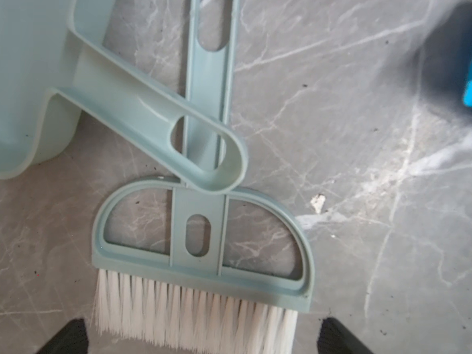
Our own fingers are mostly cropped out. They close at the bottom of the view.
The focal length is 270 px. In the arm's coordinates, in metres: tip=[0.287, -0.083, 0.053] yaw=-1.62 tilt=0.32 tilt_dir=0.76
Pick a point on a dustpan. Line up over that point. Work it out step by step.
Dustpan: at (5, 64)
Spot straight below the gripper: (221, 268)
Error right in the picture ≈ -0.108 m
Error up in the picture ≈ 0.092 m
Picture right, in the arm's axes = (cos(yaw), sin(yaw)) = (cos(-1.62), sin(-1.62)) = (-0.049, -0.999)
Picture up, in the arm's axes = (-sin(yaw), cos(yaw)) = (0.999, -0.049)
Move = error right × picture right + error up × picture up = -0.108 × (-0.049, -0.999) + 0.092 × (0.999, -0.049) = (0.097, 0.103) m
Target = tip + move = (0.287, -0.083) + (0.097, 0.103) = (0.384, 0.020) m
Length of the move = √(0.097² + 0.103²) = 0.141 m
Lined up before the move (within 0.02 m)? 0.141 ≥ 0.02, so no
